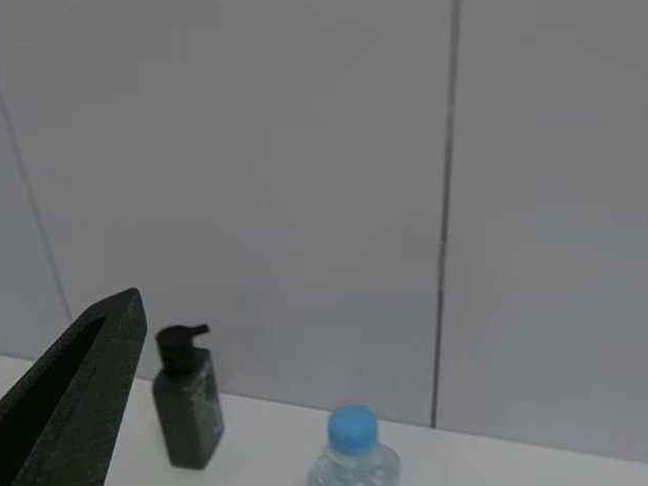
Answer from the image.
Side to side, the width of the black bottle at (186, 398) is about 5.9 cm.
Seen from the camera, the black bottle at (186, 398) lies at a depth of 59.6 cm.
